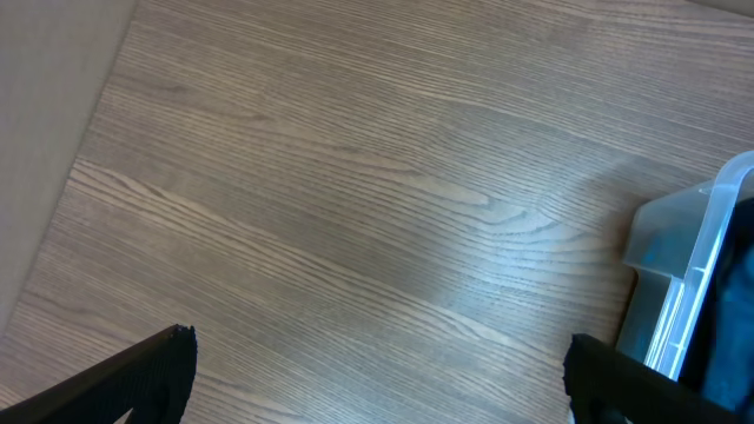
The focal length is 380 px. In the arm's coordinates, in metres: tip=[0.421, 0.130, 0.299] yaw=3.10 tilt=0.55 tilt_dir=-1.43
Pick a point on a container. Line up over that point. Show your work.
Container: at (679, 227)
Spot straight below the gripper: (410, 271)
Offset right in the picture ≈ 0.205 m
Offset up in the picture ≈ 0.043 m
Picture right, in the arm's axes = (cos(yaw), sin(yaw)) = (cos(3.10), sin(3.10)) = (-0.999, 0.042)
Picture up, in the arm's axes = (-sin(yaw), cos(yaw)) = (-0.042, -0.999)
Move = offset right × picture right + offset up × picture up = 0.205 × (-0.999, 0.042) + 0.043 × (-0.042, -0.999) = (-0.207, -0.034) m
New position = tip + move = (0.421, 0.130) + (-0.207, -0.034) = (0.214, 0.096) m
Length of the move = √((-0.207)² + (-0.034)²) = 0.210 m
Lined up before moving (within 0.02 m)? 0.210 ≥ 0.02, so no
